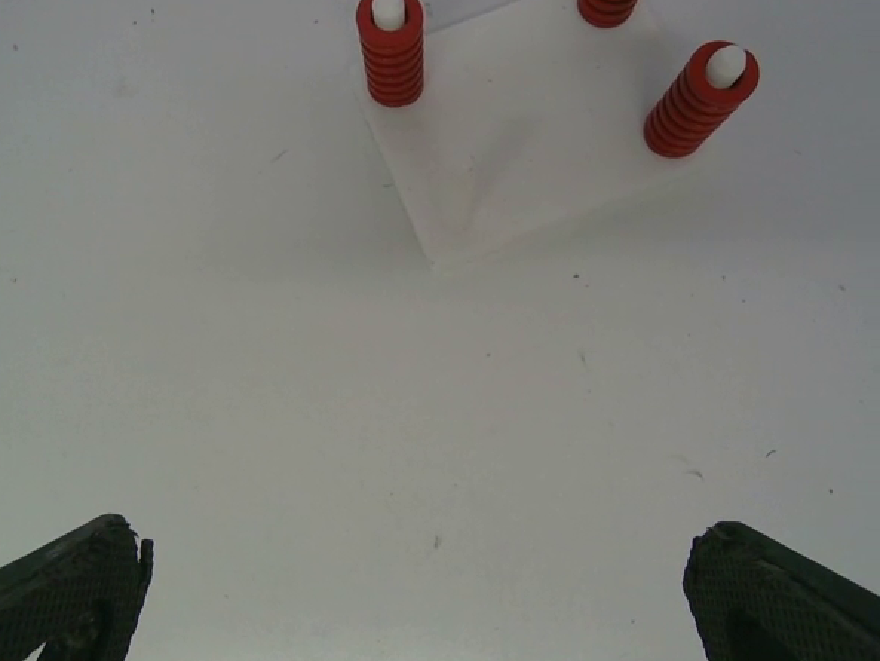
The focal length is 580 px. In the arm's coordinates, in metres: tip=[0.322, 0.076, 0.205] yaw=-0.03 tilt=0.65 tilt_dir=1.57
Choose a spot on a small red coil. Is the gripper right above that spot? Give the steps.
Small red coil: pixel (693, 107)
Spot straight below the gripper: (419, 493)
Offset right in the image ≈ 0.125 m
Offset up in the image ≈ 0.167 m
Image right, in the arm's axes = (cos(yaw), sin(yaw)) = (cos(-0.03), sin(-0.03)) = (1.000, -0.030)
Image up, in the arm's axes = (-sin(yaw), cos(yaw)) = (0.030, 1.000)
Move = offset right × image right + offset up × image up = 0.125 × (1.000, -0.030) + 0.167 × (0.030, 1.000) = (0.130, 0.163) m
Goal = tip + move = (0.322, 0.076) + (0.130, 0.163) = (0.452, 0.239) m
Length of the move = √(0.130² + 0.163²) = 0.208 m
Lined up (within 0.02 m)? 0.208 ≥ 0.02, so no
